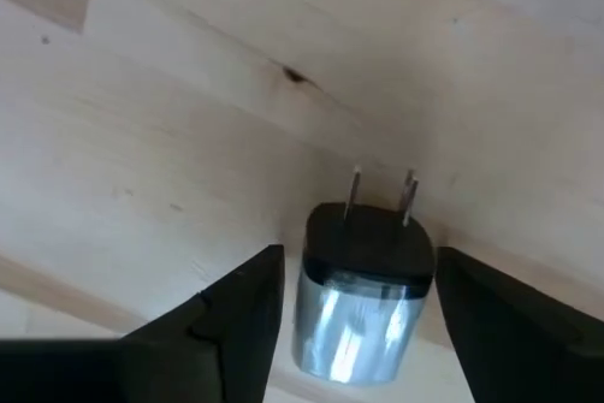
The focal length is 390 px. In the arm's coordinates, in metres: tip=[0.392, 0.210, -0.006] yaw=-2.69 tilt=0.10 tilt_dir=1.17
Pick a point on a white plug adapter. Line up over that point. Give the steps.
White plug adapter: at (362, 292)
Going straight down, the gripper lands at: (361, 261)
Gap right in the image ≈ 0.000 m
Gap up in the image ≈ 0.004 m
Image right, in the arm's axes = (cos(yaw), sin(yaw)) = (cos(-2.69), sin(-2.69)) = (-0.900, -0.436)
Image up, in the arm's axes = (-sin(yaw), cos(yaw)) = (0.436, -0.900)
Move = gap right × image right + gap up × image up = 0.000 × (-0.900, -0.436) + 0.004 × (0.436, -0.900) = (0.002, -0.004) m
New position = tip + move = (0.392, 0.210) + (0.002, -0.004) = (0.394, 0.206) m
Length of the move = √(0.002² + (-0.004)²) = 0.004 m
Already lined up (within 0.02 m)? 0.004 < 0.02, so yes
